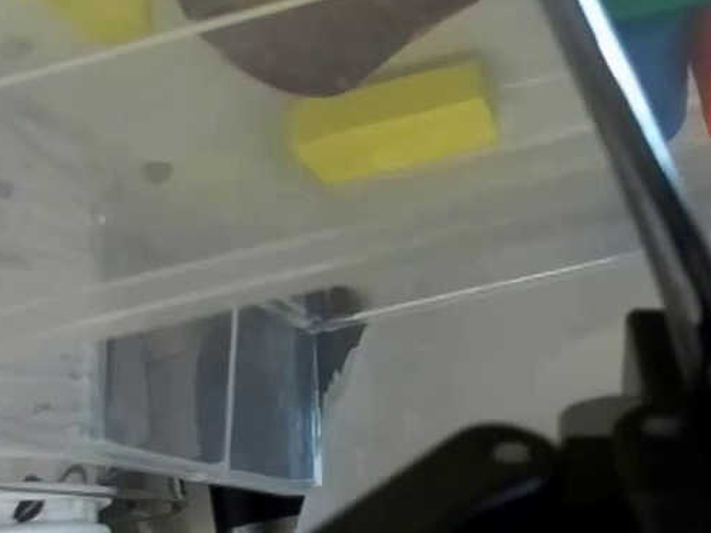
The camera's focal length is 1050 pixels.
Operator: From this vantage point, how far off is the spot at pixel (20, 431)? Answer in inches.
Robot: 8 in
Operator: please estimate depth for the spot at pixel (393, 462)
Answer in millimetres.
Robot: 335 mm
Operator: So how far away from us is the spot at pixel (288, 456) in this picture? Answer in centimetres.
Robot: 32 cm
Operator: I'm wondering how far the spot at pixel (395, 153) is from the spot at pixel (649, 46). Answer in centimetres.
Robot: 9 cm
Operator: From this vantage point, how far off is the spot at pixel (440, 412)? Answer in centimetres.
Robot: 35 cm
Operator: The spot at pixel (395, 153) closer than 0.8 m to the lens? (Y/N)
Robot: Y
